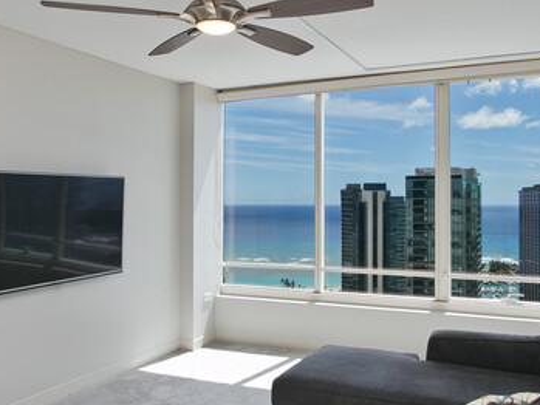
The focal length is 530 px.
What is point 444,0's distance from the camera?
9.73ft

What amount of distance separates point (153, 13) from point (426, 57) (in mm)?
2487

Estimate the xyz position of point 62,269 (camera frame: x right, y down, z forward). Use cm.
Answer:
(-147, 49, 391)

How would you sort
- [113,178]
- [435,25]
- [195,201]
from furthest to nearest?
[195,201], [113,178], [435,25]

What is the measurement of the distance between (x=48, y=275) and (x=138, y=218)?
105cm

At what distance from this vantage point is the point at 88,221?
4.12 meters

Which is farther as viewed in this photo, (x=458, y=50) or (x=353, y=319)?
(x=353, y=319)

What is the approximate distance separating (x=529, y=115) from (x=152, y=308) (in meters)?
3.65

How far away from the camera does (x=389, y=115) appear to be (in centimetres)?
486

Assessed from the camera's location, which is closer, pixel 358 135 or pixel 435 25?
pixel 435 25

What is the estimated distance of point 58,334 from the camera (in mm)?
3918

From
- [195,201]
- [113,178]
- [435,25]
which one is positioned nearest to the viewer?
[435,25]

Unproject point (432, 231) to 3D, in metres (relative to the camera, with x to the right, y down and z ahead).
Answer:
(1.46, 0.26, 4.66)

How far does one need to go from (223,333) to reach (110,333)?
1.31 m

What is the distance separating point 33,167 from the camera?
3.77m

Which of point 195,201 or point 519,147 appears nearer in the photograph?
point 519,147

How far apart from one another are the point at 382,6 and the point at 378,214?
2.26 metres

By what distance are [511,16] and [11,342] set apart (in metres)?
3.78

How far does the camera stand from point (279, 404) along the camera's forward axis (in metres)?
2.63

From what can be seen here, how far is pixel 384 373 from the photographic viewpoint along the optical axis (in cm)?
261

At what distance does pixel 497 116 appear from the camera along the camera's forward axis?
14.5 ft

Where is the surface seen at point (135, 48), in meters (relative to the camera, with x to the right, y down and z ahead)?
(-0.97, -1.12, 4.03)

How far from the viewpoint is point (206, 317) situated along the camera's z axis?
5.27 m
